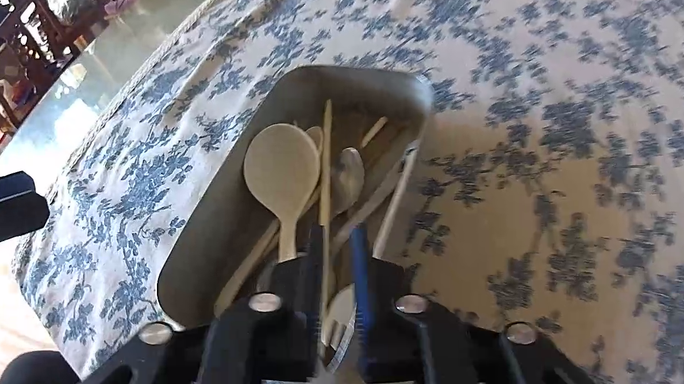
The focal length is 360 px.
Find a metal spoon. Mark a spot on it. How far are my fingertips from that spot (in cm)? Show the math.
Where the fingertips would meet: pixel (340, 245), depth ≈ 12.9 cm
Metal spoon: pixel (353, 174), depth ≈ 24.0 cm
Ahead = object depth - fingertip depth = 24.0 - 12.9 = 11.1 cm
Right of the fingertips ≈ 0.9 cm
Down from the fingertips ≈ -1.8 cm
Total distance = √(ahead² + right² + down²) = √(11.1² + 0.9² + (-1.8)²) = 11.3 cm
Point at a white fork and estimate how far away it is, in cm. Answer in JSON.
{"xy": [340, 321], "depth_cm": 18.7}
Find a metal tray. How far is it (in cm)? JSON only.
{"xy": [219, 214], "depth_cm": 23.1}
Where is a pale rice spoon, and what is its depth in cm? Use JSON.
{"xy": [283, 166], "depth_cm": 24.4}
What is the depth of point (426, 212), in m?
0.233
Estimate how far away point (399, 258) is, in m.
0.216
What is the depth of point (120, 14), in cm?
75.6
